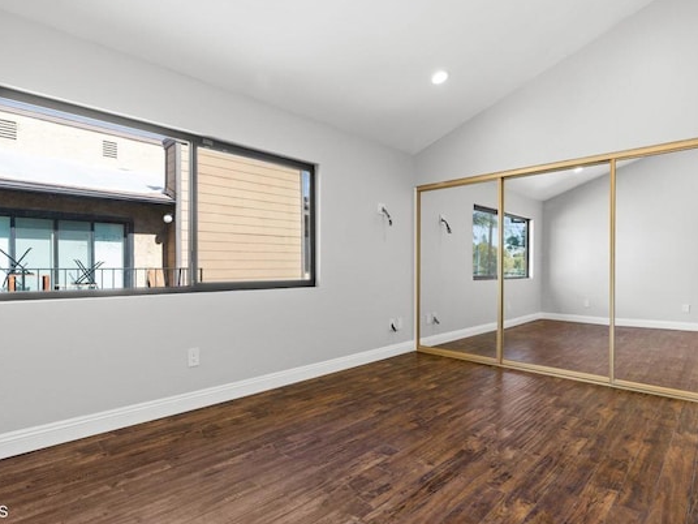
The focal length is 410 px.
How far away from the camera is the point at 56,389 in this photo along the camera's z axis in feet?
8.24

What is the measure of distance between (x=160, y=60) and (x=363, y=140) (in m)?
2.10

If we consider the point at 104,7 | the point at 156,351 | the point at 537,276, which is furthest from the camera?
the point at 537,276

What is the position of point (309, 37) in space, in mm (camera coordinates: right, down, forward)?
(-278, -1603, 2942)

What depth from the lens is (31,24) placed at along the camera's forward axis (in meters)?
2.44

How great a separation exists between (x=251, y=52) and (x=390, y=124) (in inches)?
67.6

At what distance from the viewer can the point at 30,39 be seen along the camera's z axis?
96.2 inches

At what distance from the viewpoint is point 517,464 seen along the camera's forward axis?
2.14m

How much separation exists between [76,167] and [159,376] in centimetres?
148

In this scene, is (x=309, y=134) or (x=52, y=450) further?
(x=309, y=134)

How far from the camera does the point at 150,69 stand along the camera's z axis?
2895mm

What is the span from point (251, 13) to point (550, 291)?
3.48 meters

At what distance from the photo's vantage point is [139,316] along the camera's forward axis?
9.34 feet

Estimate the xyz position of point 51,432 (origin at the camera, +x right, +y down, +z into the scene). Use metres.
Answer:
(-1.73, 0.99, 2.49)

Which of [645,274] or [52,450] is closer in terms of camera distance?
[52,450]

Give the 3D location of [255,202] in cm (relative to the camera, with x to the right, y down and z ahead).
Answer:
(-81, -52, 365)

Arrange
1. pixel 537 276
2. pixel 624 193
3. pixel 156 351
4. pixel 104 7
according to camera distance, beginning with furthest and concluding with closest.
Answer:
1. pixel 537 276
2. pixel 624 193
3. pixel 156 351
4. pixel 104 7

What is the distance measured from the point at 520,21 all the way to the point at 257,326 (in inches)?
128

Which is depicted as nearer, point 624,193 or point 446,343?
point 624,193

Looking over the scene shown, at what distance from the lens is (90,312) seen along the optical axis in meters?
2.64

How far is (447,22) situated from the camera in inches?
121

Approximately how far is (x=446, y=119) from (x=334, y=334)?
2566 millimetres

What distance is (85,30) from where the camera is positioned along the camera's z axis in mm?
2556
